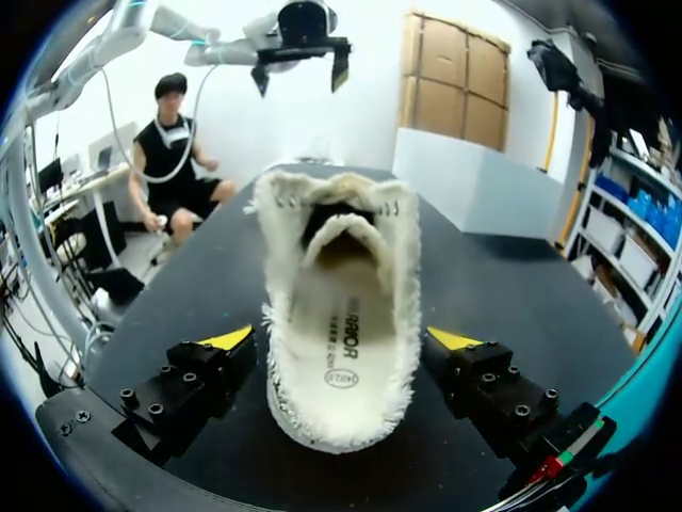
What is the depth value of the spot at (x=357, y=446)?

~6.0 centimetres

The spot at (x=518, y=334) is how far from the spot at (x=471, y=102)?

~154.2 centimetres

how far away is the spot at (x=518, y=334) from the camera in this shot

~15.1 centimetres

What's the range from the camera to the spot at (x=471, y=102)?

~104.9 centimetres

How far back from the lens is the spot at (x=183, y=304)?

~15.7 centimetres

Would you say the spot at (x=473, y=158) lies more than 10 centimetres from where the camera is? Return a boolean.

True

